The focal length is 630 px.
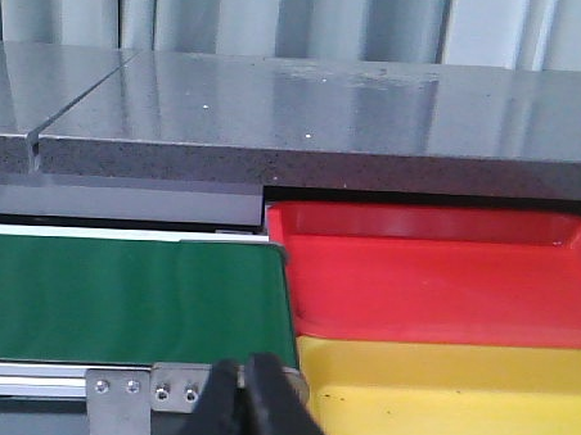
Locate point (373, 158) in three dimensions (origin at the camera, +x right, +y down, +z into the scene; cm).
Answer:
(7.8, -5.6, 61.3)

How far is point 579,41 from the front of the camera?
46.89 inches

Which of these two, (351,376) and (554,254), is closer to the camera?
(351,376)

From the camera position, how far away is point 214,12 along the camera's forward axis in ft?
3.94

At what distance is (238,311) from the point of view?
0.37m

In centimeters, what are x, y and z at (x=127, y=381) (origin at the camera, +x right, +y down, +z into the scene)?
(-8.3, 8.4, 31.7)

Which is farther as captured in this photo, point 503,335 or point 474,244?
point 474,244

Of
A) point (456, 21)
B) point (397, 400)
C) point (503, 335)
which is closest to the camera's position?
point (397, 400)

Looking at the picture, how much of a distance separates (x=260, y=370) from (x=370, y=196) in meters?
0.56

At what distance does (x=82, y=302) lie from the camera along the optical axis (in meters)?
0.37

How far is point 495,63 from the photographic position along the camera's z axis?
121.0 cm

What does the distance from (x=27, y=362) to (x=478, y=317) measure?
0.35 m

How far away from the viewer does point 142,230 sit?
648mm

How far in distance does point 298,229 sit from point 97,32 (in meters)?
0.71

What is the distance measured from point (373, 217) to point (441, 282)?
0.11 metres

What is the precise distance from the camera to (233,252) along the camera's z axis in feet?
1.46

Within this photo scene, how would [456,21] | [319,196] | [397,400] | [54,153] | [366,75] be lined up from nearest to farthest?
1. [397,400]
2. [54,153]
3. [319,196]
4. [366,75]
5. [456,21]

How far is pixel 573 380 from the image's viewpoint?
0.43m

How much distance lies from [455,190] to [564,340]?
0.724ft

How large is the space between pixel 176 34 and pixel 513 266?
2.611 ft

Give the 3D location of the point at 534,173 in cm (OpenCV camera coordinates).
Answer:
(23.0, -4.1, 62.7)

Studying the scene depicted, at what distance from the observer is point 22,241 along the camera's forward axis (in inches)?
17.07

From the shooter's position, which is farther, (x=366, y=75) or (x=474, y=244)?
(x=366, y=75)
